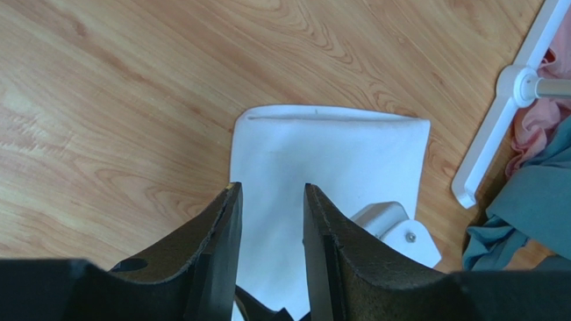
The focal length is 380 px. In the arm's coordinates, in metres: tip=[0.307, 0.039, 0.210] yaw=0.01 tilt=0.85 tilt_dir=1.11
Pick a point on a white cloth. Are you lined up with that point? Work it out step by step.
White cloth: at (348, 149)
Going straight down, the gripper lands at: (165, 134)
Offset right in the picture ≈ 0.201 m
Offset up in the picture ≈ -0.026 m
Picture right, in the arm's axes = (cos(yaw), sin(yaw)) = (cos(0.01), sin(0.01)) = (1.000, 0.010)
Picture up, in the arm's axes = (-sin(yaw), cos(yaw)) = (-0.010, 1.000)
Move = offset right × picture right + offset up × picture up = 0.201 × (1.000, 0.010) + (-0.026) × (-0.010, 1.000) = (0.201, -0.024) m
Target = tip + move = (0.307, 0.039) + (0.201, -0.024) = (0.508, 0.015) m
Length of the move = √(0.201² + (-0.024)²) = 0.202 m
Lined up (within 0.02 m)? 0.202 ≥ 0.02, so no
